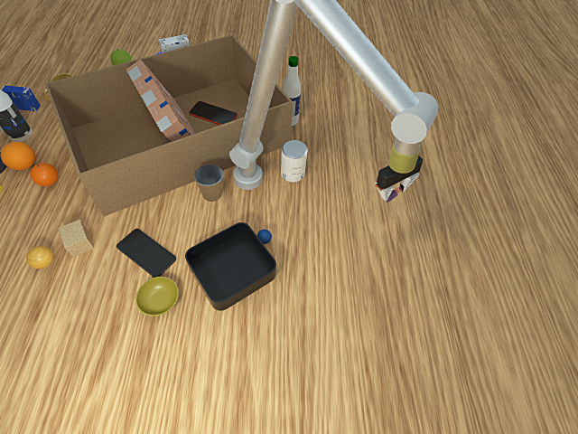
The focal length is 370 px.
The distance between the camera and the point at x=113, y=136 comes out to 47 inches.
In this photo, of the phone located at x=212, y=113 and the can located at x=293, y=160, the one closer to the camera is the can.
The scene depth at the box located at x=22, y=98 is 48 inches.
